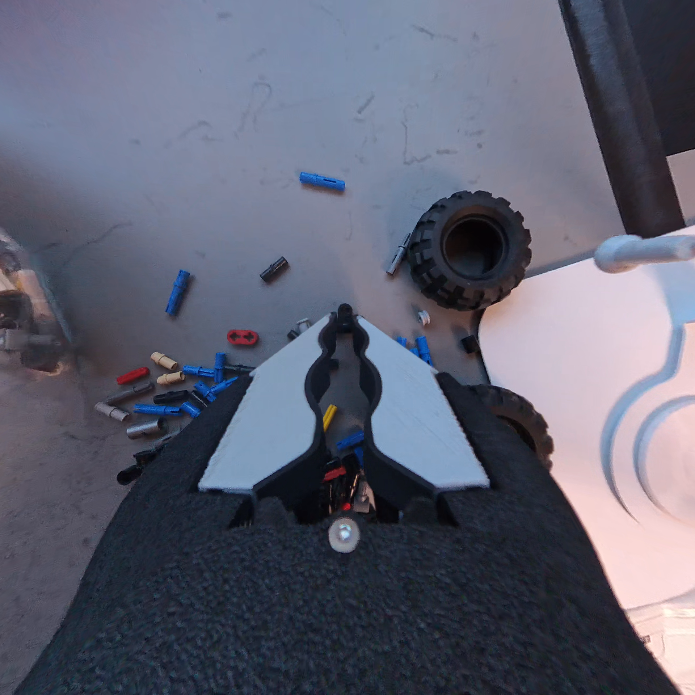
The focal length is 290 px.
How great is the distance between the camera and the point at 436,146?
0.158 meters

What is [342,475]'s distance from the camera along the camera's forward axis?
152mm

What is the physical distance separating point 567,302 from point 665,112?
119mm

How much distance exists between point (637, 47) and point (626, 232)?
102 mm

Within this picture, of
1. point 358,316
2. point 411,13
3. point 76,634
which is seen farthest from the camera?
point 411,13

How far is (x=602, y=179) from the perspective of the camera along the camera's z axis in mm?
158

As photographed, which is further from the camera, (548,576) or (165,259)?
(165,259)

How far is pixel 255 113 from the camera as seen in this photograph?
15.8 centimetres

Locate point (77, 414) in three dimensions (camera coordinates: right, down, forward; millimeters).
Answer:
(-143, 35, 154)

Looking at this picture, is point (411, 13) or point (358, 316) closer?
point (358, 316)

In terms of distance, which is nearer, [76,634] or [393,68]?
[76,634]

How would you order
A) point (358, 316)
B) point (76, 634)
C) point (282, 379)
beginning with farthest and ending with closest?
point (358, 316) → point (282, 379) → point (76, 634)

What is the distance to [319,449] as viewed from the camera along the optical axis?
7.2cm

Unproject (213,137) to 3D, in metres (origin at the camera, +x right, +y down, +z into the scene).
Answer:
(-0.072, -0.113, 0.157)

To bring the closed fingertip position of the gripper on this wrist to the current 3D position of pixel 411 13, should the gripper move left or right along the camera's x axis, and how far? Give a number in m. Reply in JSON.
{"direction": "right", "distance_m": 0.035}

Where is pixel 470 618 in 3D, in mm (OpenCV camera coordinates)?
(18, 39, 42)

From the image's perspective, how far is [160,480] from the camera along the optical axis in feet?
0.212

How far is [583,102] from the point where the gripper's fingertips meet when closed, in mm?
175

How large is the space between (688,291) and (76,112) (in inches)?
13.33

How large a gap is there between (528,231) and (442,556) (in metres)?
0.138

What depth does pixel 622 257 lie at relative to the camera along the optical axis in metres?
0.075

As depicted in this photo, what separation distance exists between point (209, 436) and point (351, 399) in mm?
89

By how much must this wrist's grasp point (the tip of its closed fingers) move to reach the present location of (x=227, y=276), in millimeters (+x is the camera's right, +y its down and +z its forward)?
(-65, -24, 4)

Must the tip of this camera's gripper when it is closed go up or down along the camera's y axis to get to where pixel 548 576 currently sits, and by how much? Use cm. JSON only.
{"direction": "down", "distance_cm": 5.3}

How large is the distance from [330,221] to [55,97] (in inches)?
6.36

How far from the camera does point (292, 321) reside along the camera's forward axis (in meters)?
0.156

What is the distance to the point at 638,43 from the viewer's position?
0.521 ft
